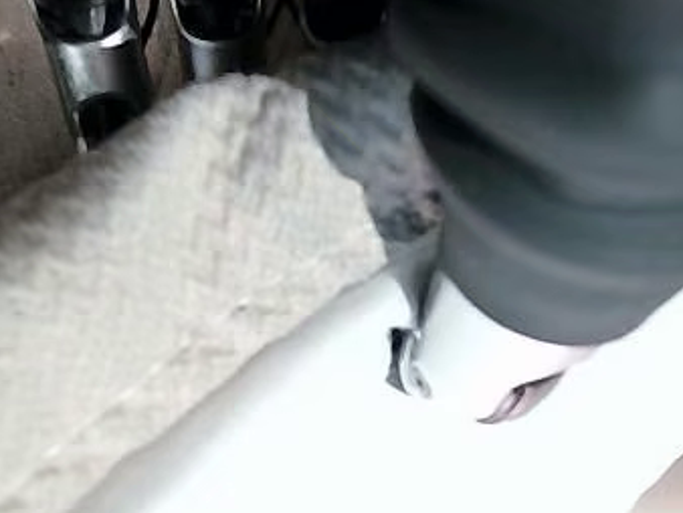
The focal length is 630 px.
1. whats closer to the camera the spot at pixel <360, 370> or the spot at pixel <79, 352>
The spot at pixel <79, 352>.
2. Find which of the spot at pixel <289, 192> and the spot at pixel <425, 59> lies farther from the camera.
The spot at pixel <289, 192>.
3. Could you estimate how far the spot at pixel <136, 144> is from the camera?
Around 8.5 cm.
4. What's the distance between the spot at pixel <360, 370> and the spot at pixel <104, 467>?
Around 4.2 cm.
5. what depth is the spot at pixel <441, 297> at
Around 9.3 cm.
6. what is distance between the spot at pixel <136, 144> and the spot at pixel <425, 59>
Around 4.0 cm.
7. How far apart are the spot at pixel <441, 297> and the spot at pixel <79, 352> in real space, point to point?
Around 5.1 cm.
